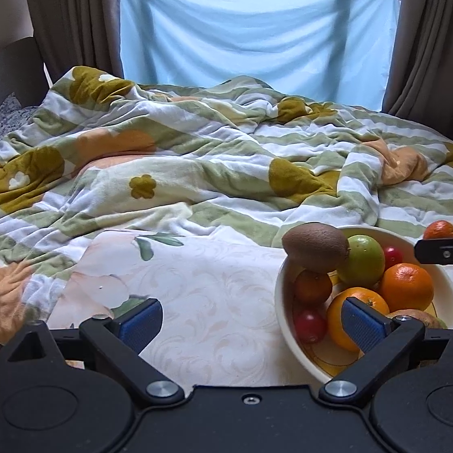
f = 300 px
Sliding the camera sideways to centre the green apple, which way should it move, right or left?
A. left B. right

B

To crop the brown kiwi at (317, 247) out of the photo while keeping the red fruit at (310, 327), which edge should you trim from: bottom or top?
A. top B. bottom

A

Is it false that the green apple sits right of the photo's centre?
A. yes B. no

B

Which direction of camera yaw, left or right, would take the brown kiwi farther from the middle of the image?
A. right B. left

B

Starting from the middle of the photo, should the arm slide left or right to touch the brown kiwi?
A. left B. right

B

